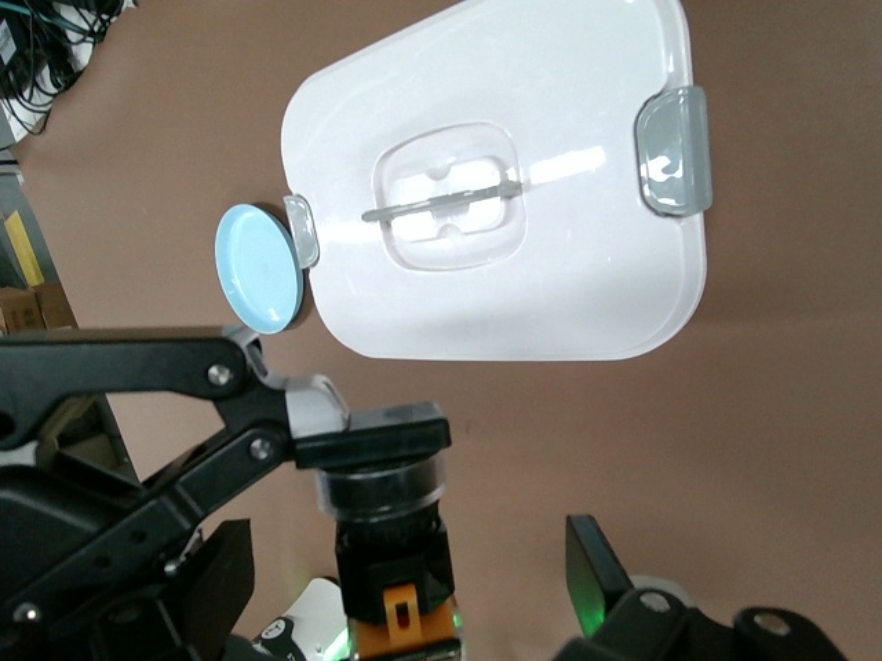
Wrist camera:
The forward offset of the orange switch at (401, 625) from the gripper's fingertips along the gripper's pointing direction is 2.9 inches.
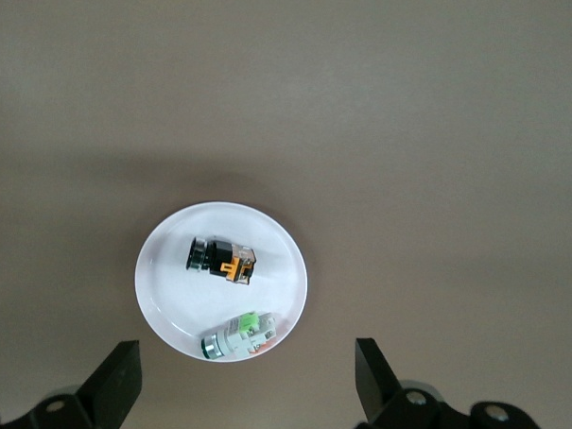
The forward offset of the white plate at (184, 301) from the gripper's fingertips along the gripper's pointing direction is 9.6 inches.
